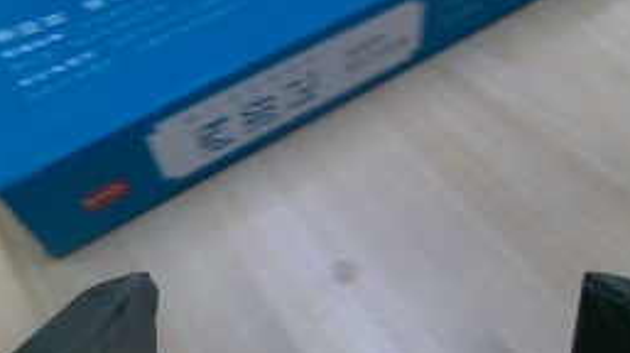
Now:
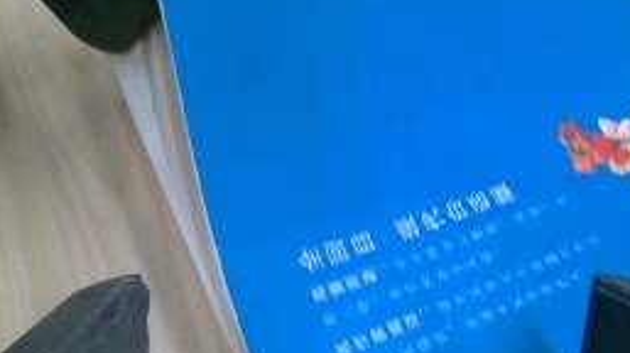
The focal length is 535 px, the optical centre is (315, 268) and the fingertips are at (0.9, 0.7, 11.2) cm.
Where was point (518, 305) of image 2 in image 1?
[182, 31]
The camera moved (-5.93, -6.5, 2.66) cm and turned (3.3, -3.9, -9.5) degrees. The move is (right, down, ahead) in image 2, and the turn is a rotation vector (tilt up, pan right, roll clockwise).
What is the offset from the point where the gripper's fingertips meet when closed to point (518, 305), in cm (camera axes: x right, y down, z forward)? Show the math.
Match in image 1: (182, 31)
Lens distortion: small
With the camera's turn undone = (182, 31) rotated by (-3.3, 3.9, 9.5) degrees = (259, 55)
Parallax in x = 259 - 518 = -259 px
Pixels from centre = 259 - 315 = -56 px
Depth = (focal length * move right - pixels from centre * move ahead) / parallax = (535 * (-5.93) - (-56) * 2.66) / (-259) = (-3172.55 - (-148.96)) / (-259) = -3023.59 / (-259) = 11.7 cm
Right of the camera = (x - centre x) * depth / focal length = (518 - 315) * 11.7 / 535 = 4.4 cm
Down from the camera = (y - centre y) * depth / focal length = (305 - 268) * 11.7 / 535 = 0.8 cm
Offset = (right, down, depth) - fingertips = (4.4, 0.8, 11.7) - (0.9, 0.7, 11.2) = (3.5, 0.1, 0.5) cm
Between the fingers? maybe
